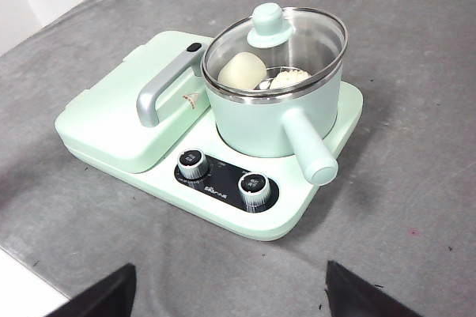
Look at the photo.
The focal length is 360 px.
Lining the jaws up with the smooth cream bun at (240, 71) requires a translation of 13 millimeters to the right and 49 millimeters up.
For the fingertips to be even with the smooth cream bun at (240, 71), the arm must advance 337 millimeters.
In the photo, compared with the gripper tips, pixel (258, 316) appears lower.
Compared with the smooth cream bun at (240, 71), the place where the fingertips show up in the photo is lower.
